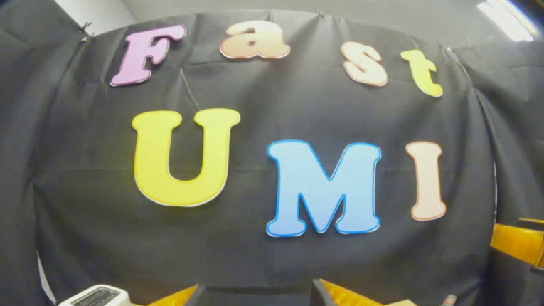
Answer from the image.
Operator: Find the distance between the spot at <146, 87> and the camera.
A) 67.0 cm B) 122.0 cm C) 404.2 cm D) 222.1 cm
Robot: A
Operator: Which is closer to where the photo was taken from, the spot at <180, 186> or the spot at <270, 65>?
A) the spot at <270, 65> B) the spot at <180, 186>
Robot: B
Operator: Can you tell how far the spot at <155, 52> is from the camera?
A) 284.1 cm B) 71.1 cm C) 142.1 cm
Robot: B
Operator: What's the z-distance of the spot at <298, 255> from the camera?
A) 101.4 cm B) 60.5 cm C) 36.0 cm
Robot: B
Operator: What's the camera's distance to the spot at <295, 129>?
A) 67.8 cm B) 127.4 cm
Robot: A
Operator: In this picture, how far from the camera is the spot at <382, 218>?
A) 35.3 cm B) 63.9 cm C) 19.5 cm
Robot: B
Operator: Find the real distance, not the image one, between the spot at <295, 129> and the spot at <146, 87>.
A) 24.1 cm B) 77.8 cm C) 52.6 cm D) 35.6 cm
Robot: C
